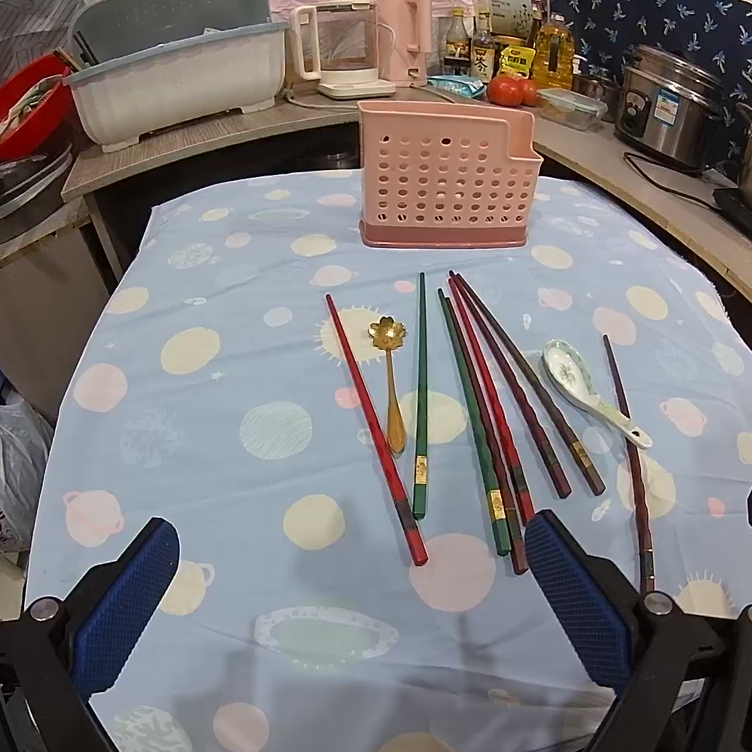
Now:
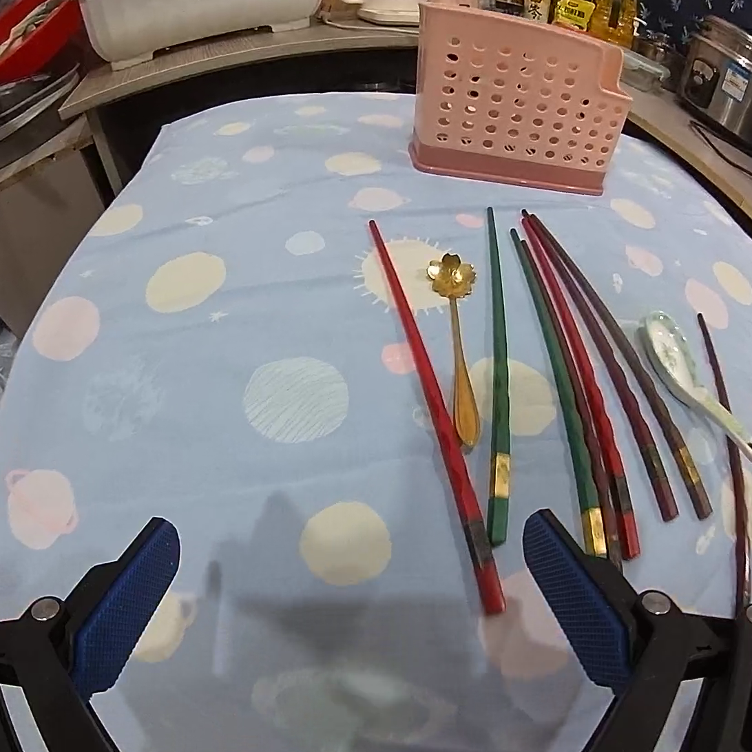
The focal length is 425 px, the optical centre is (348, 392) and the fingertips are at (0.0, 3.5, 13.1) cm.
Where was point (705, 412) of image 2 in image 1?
[597, 413]
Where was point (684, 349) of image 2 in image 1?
[581, 367]
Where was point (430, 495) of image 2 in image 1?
[371, 487]
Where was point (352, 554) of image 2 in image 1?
[318, 529]
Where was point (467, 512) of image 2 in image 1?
[397, 496]
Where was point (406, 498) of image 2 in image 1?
[355, 490]
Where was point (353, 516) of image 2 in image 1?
[318, 503]
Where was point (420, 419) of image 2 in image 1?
[363, 438]
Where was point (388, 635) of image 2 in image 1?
[346, 583]
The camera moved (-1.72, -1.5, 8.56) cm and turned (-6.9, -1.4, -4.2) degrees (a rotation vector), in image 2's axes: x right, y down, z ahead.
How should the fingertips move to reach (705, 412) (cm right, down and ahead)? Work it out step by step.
Same point in image 1: (597, 413)
Lens distortion: too large to triangulate
Depth ≈ 17.3 cm
Right of the camera ≈ 19.8 cm
Down from the camera ≈ 1.1 cm
Offset = (right, down, depth) - fingertips = (19.8, 1.1, 17.3) - (0.0, 3.5, 13.1) = (19.8, -2.4, 4.2) cm
Is that point where the fingertips would close? no
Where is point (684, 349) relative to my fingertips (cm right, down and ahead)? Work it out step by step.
Same point in image 1: (581, 367)
Lens distortion: too large to triangulate
Depth ≈ 20.2 cm
Right of the camera ≈ 21.0 cm
Down from the camera ≈ -2.7 cm
Offset = (right, down, depth) - fingertips = (21.0, -2.7, 20.2) - (0.0, 3.5, 13.1) = (21.0, -6.2, 7.1) cm
Is that point where the fingertips would close? no
